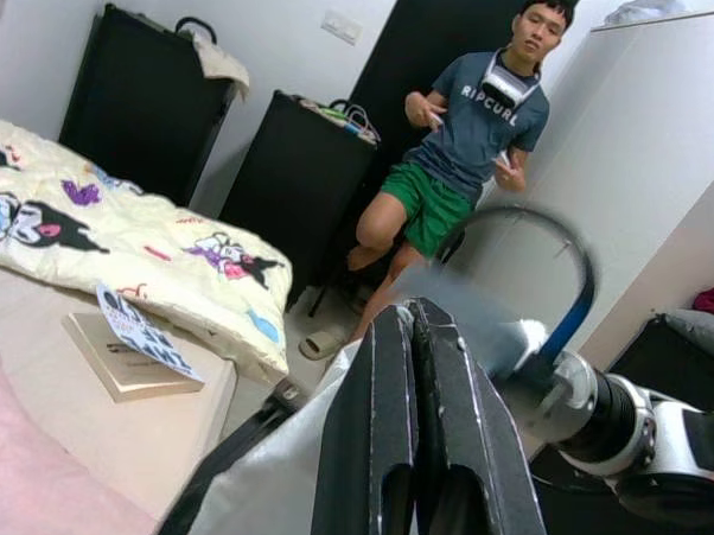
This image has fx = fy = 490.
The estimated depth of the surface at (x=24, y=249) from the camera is 88.2 centimeters.
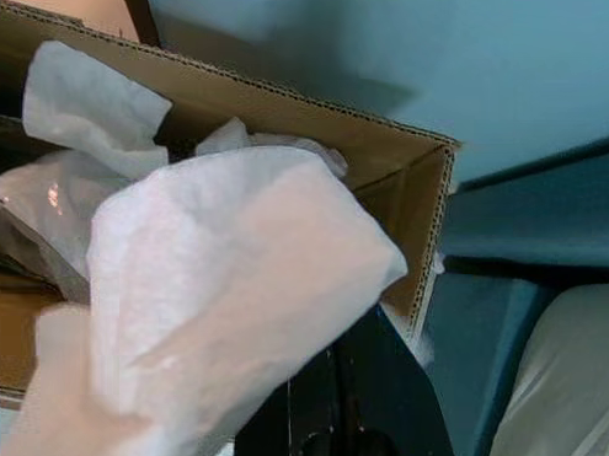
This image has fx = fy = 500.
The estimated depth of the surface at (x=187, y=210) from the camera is 6.8 centimeters.
